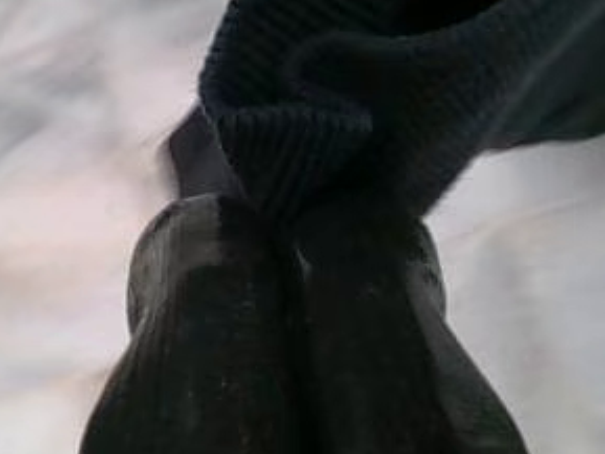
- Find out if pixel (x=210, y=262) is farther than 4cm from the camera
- Yep.
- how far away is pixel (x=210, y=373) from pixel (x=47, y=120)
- About 87.5cm.
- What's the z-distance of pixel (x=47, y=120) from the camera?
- About 88.7cm.
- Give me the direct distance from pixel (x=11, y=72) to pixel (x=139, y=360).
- About 91.0cm.
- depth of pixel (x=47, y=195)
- About 87.7cm.
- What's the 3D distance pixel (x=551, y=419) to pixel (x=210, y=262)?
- About 70.2cm.
